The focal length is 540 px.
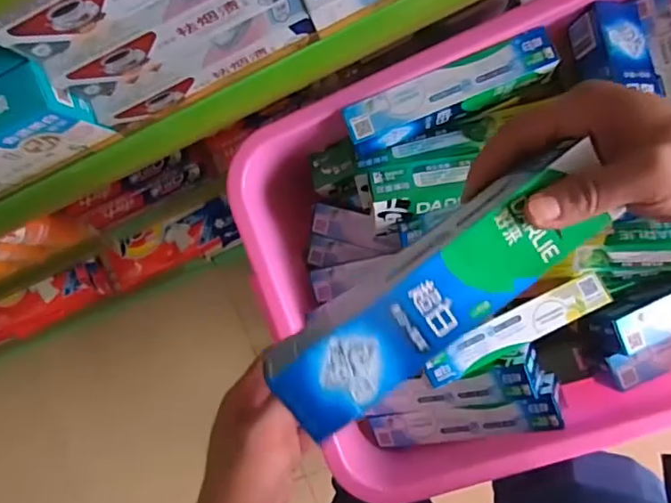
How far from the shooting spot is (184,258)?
114.7 centimetres

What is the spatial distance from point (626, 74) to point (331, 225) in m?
0.331

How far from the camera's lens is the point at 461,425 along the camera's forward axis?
0.549 m

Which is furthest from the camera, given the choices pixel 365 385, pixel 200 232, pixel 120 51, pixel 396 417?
pixel 200 232

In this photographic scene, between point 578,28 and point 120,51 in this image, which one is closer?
point 120,51

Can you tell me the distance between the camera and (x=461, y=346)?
49.3 centimetres

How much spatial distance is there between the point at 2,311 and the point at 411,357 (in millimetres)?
1193

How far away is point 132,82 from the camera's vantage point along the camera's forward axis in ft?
1.479

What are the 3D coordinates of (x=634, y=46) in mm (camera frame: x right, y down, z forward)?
(270, -185, 495)

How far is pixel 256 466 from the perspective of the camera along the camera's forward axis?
0.314 meters

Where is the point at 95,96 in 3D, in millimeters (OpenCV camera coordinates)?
(-202, -130, 453)

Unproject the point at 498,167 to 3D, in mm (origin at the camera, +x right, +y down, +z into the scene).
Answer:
(89, -45, 295)

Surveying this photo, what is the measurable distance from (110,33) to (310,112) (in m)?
0.215

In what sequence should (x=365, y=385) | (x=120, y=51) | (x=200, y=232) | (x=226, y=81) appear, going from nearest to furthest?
(x=365, y=385) → (x=120, y=51) → (x=226, y=81) → (x=200, y=232)

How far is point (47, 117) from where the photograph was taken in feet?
1.355

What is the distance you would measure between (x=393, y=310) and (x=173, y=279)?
1.100 m

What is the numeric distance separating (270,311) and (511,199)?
0.325m

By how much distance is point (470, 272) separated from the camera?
0.269m

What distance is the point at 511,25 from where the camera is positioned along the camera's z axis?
508 millimetres

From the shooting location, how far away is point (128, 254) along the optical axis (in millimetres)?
1151

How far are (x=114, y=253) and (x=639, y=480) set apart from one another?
102.1cm

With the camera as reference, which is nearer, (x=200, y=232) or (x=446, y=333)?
(x=446, y=333)

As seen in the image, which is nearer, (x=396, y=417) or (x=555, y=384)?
(x=555, y=384)
